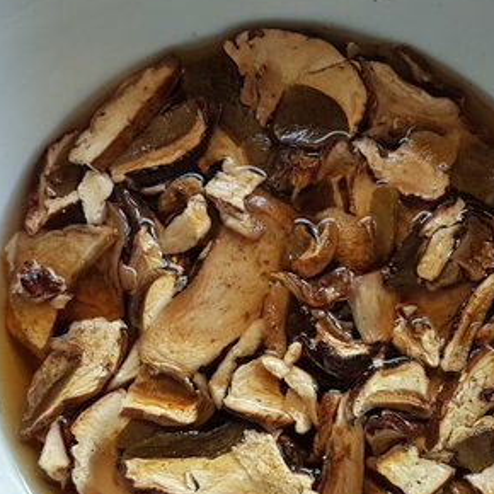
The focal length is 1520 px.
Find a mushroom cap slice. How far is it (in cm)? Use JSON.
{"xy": [227, 479], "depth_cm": 35.0}
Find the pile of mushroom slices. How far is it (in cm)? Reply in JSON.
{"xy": [302, 331], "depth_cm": 36.4}
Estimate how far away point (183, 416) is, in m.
0.355
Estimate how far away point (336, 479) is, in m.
0.350
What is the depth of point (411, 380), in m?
0.356
